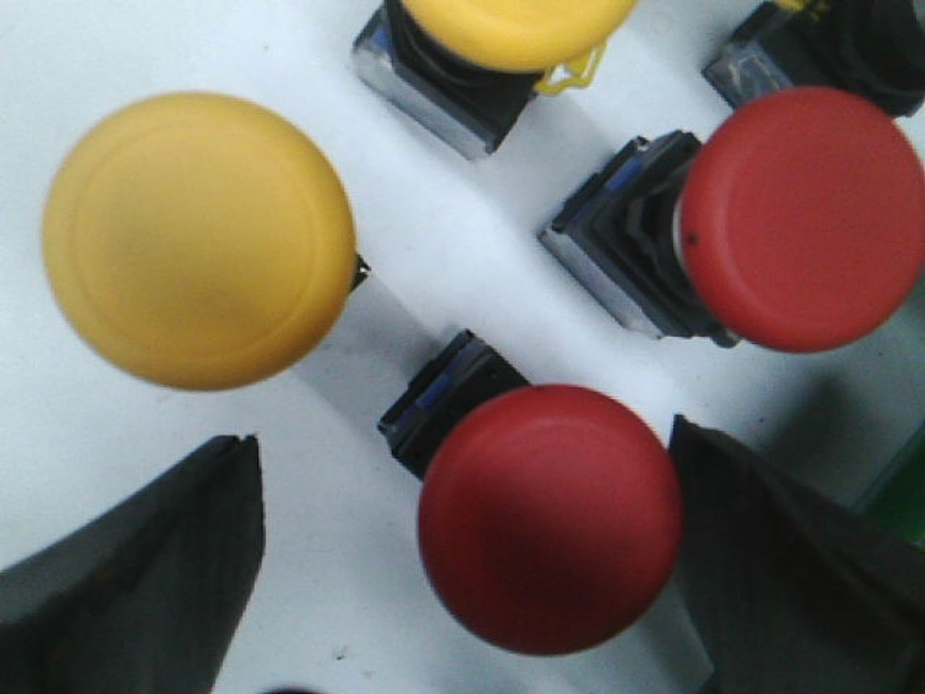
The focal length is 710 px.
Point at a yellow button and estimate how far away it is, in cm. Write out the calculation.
Pixel: (200, 245)
Edge pixels: (44, 241), (354, 241)
Apparent size = 354 - 44 = 310 px
Physical size ≈ 3.8 cm
Depth = focal length × physical size / apparent size = 710 × 3.8 / 310 = 8.7 cm
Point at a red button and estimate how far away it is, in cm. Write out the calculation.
Pixel: (551, 512)
Edge pixels: (550, 386), (550, 652)
Apparent size = 652 - 386 = 266 px
Physical size ≈ 3.7 cm
Depth = focal length × physical size / apparent size = 710 × 3.7 / 266 = 9.9 cm
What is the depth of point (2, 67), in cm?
15.3
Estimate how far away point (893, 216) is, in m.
0.103
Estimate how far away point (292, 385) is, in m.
0.166
